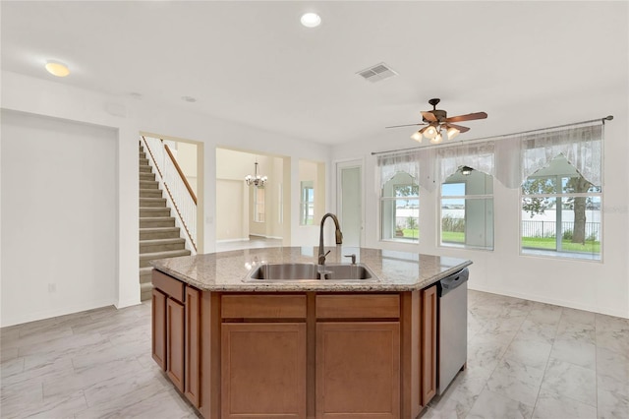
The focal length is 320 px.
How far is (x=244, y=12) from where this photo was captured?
2.28m

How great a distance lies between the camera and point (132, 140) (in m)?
4.02

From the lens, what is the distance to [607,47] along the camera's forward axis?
2740 millimetres

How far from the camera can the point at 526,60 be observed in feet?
9.73

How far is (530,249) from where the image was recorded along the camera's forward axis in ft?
14.6

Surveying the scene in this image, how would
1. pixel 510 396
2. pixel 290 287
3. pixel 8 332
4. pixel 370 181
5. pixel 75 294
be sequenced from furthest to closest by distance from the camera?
pixel 370 181 > pixel 75 294 > pixel 8 332 > pixel 510 396 > pixel 290 287

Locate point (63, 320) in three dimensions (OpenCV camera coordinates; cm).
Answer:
(-279, 123, 353)

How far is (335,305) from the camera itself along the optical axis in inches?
68.4

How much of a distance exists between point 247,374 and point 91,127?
12.2ft

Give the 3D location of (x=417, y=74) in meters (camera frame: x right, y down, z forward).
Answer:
(1.06, -1.39, 3.26)

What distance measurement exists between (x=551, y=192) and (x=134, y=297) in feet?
18.6

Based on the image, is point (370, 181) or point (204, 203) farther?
point (370, 181)

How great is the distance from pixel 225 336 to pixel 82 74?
324 cm

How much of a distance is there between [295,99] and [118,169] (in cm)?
237

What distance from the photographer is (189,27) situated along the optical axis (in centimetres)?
246

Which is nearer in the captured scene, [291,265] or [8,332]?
[291,265]

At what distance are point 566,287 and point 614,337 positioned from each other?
109cm

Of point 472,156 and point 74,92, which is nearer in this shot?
point 74,92

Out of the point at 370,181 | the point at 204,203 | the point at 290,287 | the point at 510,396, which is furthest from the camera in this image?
the point at 370,181

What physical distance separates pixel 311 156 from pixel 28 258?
4.60 metres

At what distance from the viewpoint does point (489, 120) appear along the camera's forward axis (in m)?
4.65

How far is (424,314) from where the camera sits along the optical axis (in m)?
1.85

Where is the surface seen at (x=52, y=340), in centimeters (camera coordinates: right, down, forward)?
(-247, 124, 299)
